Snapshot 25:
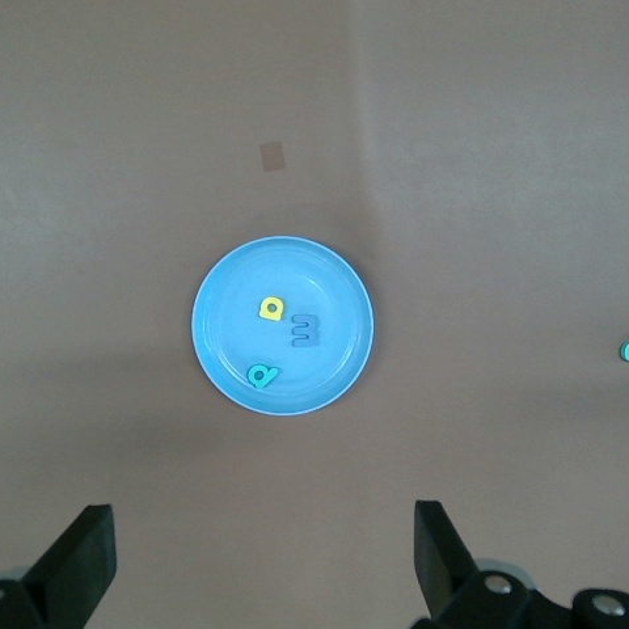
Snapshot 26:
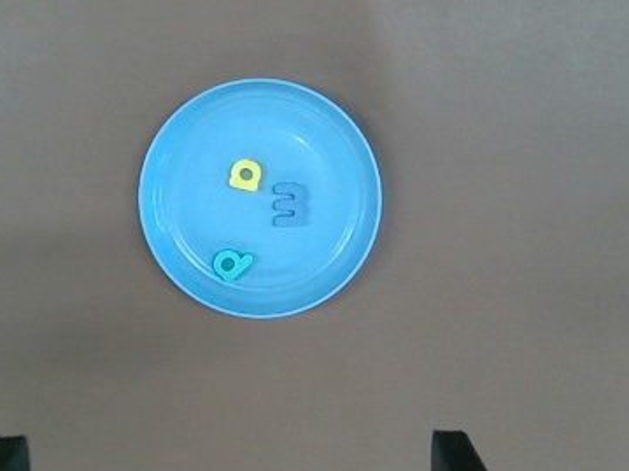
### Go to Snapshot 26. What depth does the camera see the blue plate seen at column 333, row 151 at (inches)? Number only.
22

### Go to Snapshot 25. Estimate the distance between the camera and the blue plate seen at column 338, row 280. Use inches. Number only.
22

